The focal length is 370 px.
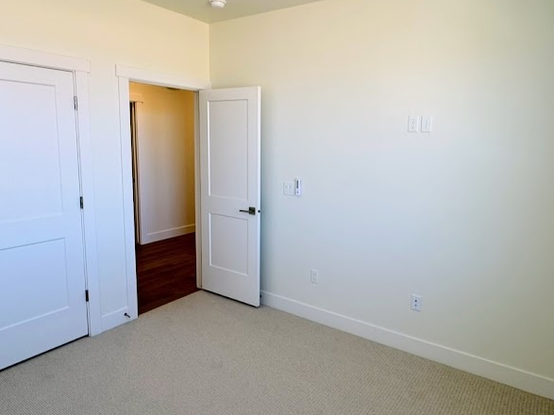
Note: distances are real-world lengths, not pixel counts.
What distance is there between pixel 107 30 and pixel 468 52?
259cm

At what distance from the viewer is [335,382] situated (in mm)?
2390

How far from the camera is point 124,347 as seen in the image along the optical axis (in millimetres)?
2893

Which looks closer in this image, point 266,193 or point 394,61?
point 394,61

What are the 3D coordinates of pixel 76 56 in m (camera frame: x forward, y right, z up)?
(2.75, -1.39, 1.08)

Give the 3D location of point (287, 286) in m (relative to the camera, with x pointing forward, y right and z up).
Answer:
(3.38, 0.12, -0.70)

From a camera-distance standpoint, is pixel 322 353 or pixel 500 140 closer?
pixel 500 140

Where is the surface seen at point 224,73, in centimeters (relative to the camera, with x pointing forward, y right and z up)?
(350, -47, 128)

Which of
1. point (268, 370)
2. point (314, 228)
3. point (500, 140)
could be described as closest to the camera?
point (500, 140)

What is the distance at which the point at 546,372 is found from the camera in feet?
7.00

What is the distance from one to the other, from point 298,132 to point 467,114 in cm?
133

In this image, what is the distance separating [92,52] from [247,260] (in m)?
2.05

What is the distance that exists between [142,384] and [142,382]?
0.02 m

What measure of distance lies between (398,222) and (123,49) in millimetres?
2495

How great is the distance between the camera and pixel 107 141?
9.82ft

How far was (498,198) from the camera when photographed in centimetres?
216

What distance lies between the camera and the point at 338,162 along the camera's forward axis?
9.35 ft

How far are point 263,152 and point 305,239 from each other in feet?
2.84

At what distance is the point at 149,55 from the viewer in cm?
314

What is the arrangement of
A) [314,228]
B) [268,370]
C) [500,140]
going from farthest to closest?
1. [314,228]
2. [268,370]
3. [500,140]

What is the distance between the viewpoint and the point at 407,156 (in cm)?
249

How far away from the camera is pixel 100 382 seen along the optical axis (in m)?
2.49
